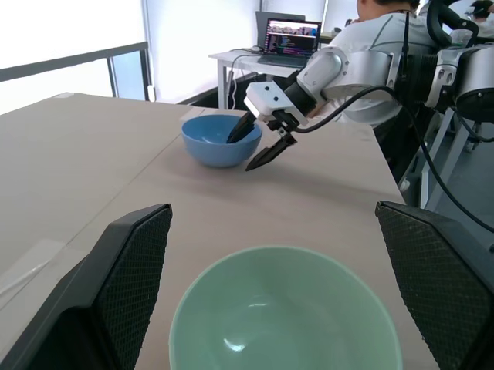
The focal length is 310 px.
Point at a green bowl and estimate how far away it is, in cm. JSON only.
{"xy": [270, 307], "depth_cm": 25.4}
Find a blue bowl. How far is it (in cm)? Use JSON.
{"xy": [199, 146], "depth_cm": 45.3}
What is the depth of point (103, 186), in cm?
42.8
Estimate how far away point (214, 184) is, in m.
0.433
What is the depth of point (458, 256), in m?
0.065
